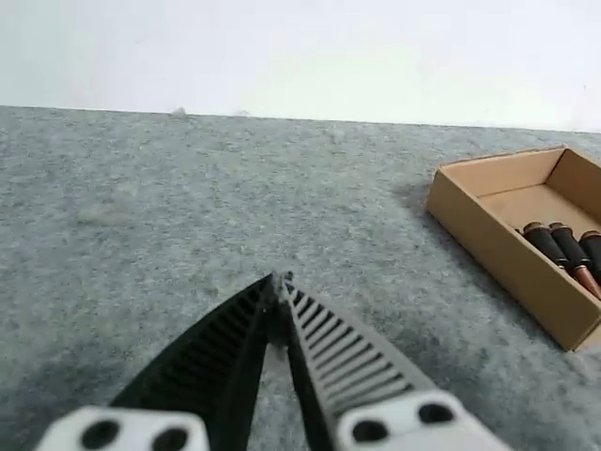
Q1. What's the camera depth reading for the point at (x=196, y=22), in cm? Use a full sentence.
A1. Seen from the camera, the point at (x=196, y=22) lies at a depth of 39.2 cm.

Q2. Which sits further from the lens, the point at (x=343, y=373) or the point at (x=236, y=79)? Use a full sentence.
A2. Of the point at (x=236, y=79) and the point at (x=343, y=373), the one farther from the camera is the point at (x=236, y=79).

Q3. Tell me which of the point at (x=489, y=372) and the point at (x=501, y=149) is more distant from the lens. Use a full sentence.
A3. Depth comparison of the point at (x=489, y=372) and the point at (x=501, y=149): the farther is the point at (x=501, y=149).

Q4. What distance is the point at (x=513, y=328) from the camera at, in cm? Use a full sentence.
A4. Measured from the camera, the point at (x=513, y=328) is 27.0 cm away.

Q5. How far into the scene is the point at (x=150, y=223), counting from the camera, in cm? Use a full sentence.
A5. The z-distance from the camera to the point at (x=150, y=223) is 31.0 cm.

